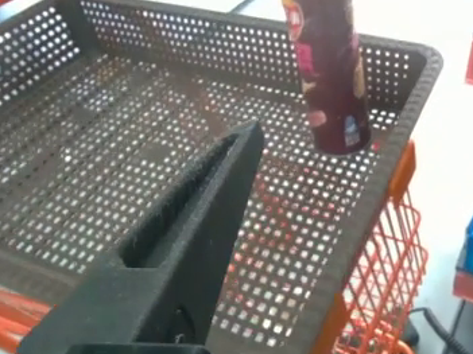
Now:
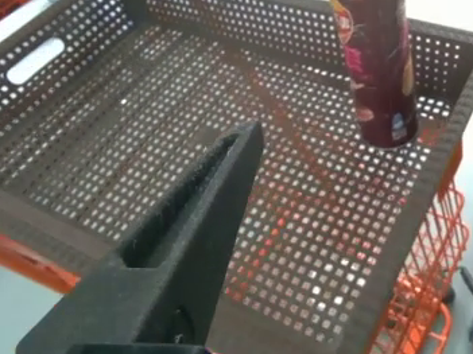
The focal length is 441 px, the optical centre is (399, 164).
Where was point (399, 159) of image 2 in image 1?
[352, 166]
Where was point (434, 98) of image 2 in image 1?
[386, 110]
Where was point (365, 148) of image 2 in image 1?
[318, 157]
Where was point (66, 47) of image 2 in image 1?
[3, 71]
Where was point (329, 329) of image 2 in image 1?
[282, 334]
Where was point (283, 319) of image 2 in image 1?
[232, 328]
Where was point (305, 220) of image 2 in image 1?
[256, 227]
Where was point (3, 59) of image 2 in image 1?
out of view
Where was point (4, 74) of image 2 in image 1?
out of view
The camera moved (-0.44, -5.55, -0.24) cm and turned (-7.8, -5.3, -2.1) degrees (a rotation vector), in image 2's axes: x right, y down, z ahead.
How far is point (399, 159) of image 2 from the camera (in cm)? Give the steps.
In image 1: (352, 166)
Lens distortion: small
Without the rotation = (352, 166) rotated by (7.8, 5.3, 2.1) degrees = (394, 105)
Shift in y = 105 - 159 = -54 px
Pixels from centre = 105 - 164 = -59 px
Depth = (focal length · move down - pixels from centre · move ahead) / shift = (441 · (-5.55) - (-59) · (-0.24)) / (-54) = (-2447.55 - 14.16) / (-54) = -2461.71 / (-54) = 45.6 cm
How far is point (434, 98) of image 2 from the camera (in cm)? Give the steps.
In image 1: (386, 110)
Lens distortion: small
Without the rotation = (386, 110) rotated by (7.8, 5.3, 2.1) degrees = (430, 48)
Shift in y = 48 - 98 = -50 px
Pixels from centre = 48 - 164 = -116 px
Depth = (focal length · move down - pixels from centre · move ahead) / shift = (441 · (-5.55) - (-116) · (-0.24)) / (-50) = (-2447.55 - 27.84) / (-50) = -2475.39 / (-50) = 49.5 cm
